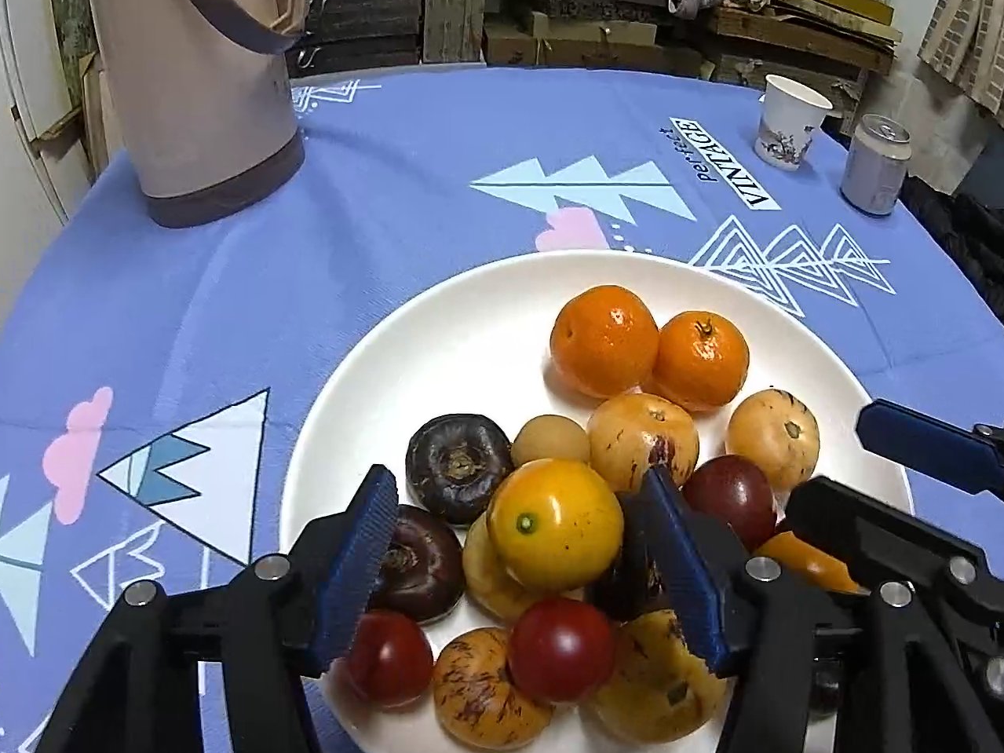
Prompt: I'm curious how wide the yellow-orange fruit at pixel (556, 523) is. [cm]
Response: about 3.6 cm

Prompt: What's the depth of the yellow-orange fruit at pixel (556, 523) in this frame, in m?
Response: about 0.118 m

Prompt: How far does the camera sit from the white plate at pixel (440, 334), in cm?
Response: about 21.8 cm

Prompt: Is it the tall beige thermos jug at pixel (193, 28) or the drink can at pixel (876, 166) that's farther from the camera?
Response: the drink can

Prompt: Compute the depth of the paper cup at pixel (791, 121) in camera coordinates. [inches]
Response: about 14.8 in

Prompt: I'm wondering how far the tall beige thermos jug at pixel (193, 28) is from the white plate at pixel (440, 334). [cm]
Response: about 27.3 cm

